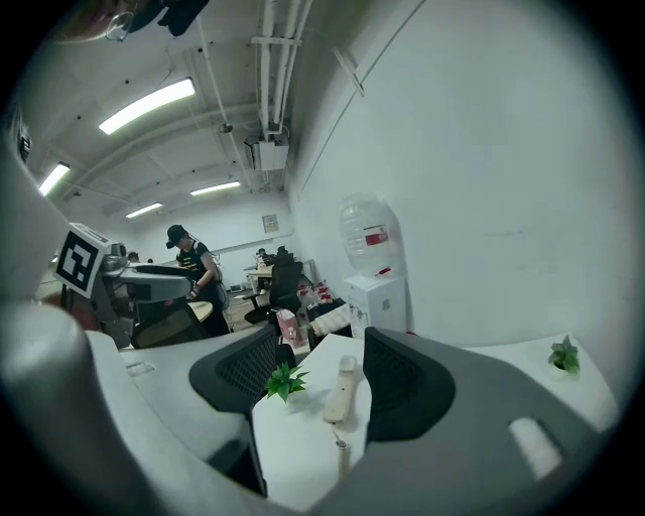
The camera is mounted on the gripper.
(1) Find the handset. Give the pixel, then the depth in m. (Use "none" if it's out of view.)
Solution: (343, 390), 0.30 m
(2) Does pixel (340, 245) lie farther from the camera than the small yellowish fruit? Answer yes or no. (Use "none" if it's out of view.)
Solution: none
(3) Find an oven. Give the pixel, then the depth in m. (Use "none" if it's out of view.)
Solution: none
